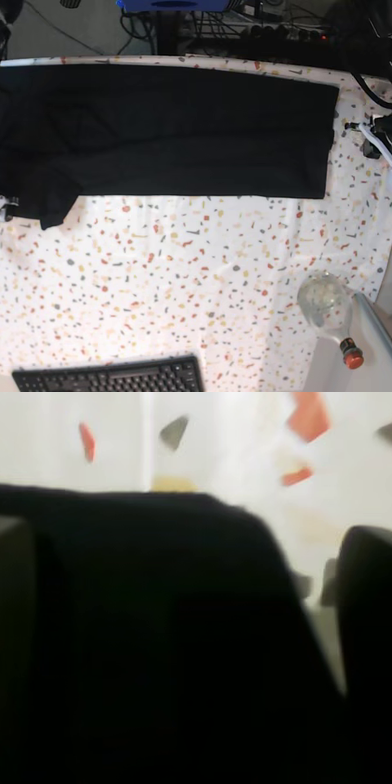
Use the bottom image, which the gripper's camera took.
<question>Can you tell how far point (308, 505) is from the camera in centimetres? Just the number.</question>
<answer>15</answer>
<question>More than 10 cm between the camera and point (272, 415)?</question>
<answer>yes</answer>
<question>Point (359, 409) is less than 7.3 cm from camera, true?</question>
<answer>no</answer>
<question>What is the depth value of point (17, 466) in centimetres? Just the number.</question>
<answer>15</answer>
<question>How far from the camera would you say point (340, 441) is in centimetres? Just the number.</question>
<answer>14</answer>
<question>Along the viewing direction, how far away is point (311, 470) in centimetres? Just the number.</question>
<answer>14</answer>
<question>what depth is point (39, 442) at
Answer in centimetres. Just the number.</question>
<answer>15</answer>
